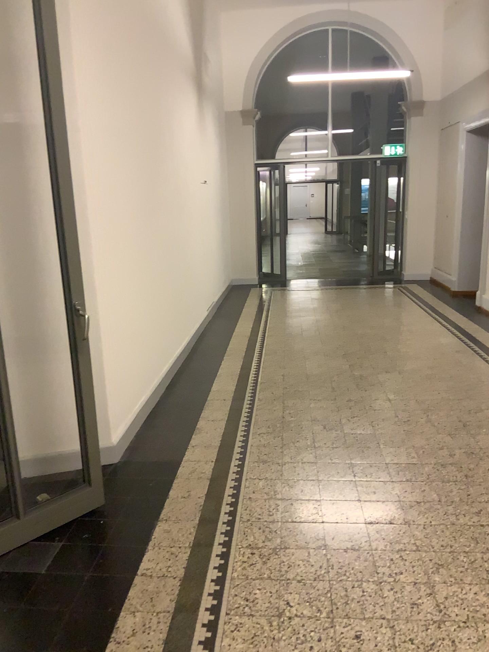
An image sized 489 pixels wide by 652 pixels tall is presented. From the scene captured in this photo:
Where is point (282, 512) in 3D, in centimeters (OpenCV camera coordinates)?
(19, 95, 267)

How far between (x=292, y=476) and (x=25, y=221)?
2.01m

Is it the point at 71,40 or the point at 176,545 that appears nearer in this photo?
the point at 176,545

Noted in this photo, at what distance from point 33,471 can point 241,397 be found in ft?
5.53

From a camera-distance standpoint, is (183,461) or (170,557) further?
(183,461)

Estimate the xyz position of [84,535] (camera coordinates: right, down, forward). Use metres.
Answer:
(-0.75, 1.01, 2.53)

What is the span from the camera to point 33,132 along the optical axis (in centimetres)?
281

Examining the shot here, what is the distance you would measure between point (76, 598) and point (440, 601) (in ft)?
4.61

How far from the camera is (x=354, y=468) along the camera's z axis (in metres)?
3.08

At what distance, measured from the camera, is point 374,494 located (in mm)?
2805

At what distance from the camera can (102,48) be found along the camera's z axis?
321cm

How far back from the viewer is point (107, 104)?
130 inches

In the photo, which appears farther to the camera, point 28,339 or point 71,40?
point 28,339

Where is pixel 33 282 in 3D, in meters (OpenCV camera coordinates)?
(-1.14, -0.20, 2.93)

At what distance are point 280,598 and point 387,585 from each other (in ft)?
1.41

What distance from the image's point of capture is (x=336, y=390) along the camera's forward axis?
14.2ft

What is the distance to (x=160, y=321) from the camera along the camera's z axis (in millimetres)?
4605

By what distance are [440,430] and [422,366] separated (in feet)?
4.48

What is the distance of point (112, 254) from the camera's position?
338 centimetres

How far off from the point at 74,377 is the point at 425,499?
73.1 inches

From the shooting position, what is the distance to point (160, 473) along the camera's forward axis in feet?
10.1

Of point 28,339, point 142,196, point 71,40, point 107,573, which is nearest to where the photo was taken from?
point 107,573

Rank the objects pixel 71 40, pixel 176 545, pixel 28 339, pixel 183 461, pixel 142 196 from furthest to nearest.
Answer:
1. pixel 142 196
2. pixel 183 461
3. pixel 28 339
4. pixel 71 40
5. pixel 176 545
